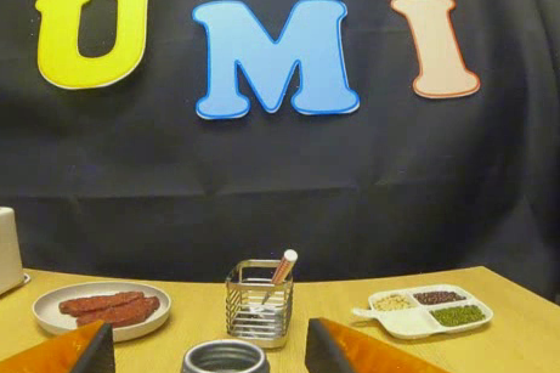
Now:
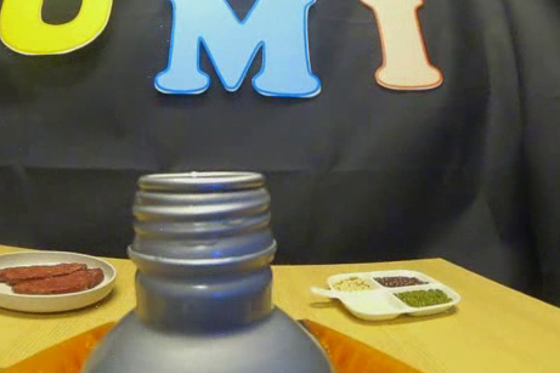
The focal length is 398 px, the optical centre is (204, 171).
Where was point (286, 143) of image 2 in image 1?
[329, 161]
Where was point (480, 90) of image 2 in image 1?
[519, 91]
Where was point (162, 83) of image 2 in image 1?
[203, 109]
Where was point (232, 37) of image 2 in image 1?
[268, 57]
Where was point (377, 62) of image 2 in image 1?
[413, 71]
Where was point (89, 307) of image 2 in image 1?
[148, 336]
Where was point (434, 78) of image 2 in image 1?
[471, 83]
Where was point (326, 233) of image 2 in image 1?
[371, 247]
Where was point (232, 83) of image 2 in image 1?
[272, 104]
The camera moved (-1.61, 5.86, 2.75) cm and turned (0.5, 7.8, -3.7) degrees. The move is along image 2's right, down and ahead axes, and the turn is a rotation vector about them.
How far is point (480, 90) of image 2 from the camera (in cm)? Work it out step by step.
Match in image 1: (519, 91)
Lens distortion: too large to triangulate
Estimated depth ≈ 73.1 cm
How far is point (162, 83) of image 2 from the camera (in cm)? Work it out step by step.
Match in image 1: (203, 109)
Lens distortion: too large to triangulate
Estimated depth ≈ 76.1 cm
